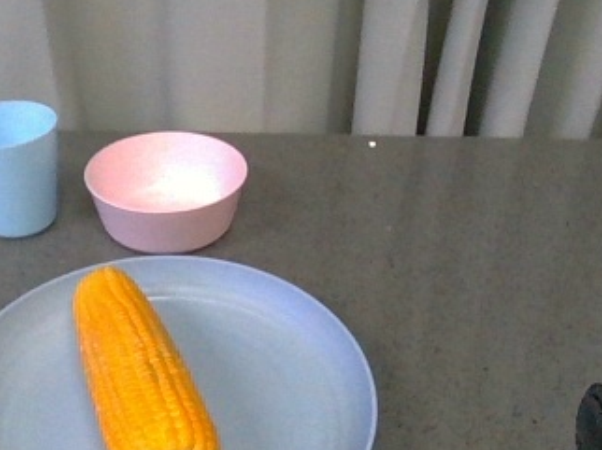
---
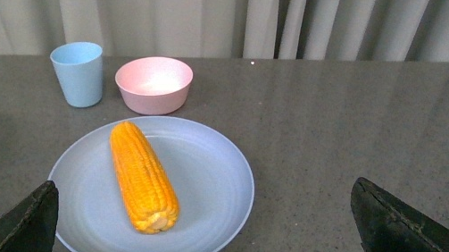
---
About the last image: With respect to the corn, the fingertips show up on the right side of the frame.
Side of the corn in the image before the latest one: left.
